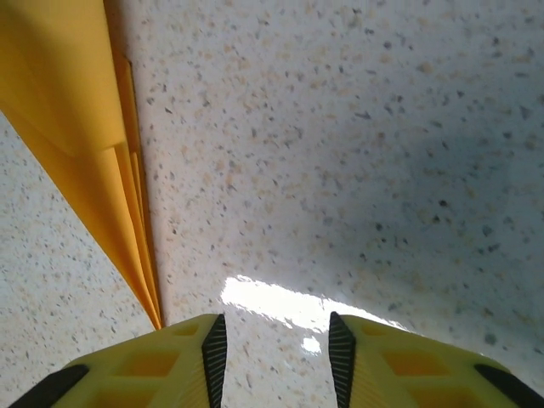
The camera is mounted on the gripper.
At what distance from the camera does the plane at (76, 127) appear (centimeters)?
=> Roughly 16.9 cm.
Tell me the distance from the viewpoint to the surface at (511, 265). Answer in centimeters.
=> 9.8 cm or so.
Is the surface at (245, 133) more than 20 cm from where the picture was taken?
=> No.
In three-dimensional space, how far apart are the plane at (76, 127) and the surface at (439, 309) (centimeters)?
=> It comes to 18.2 cm.
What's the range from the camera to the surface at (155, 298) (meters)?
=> That's 0.162 m.
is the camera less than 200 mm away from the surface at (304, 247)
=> Yes.
